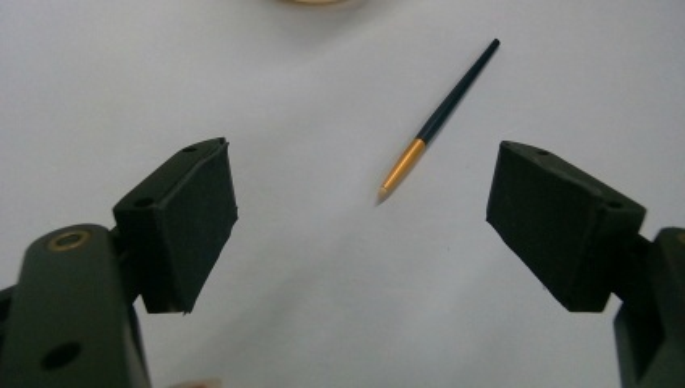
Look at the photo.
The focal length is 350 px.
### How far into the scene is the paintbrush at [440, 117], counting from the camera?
Roughly 7.5 inches.

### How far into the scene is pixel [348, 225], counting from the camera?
Roughly 6.3 inches.

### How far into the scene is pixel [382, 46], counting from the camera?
Roughly 8.7 inches.

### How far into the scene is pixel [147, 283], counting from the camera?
Roughly 2.9 inches.

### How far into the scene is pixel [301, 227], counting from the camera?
Roughly 6.3 inches.

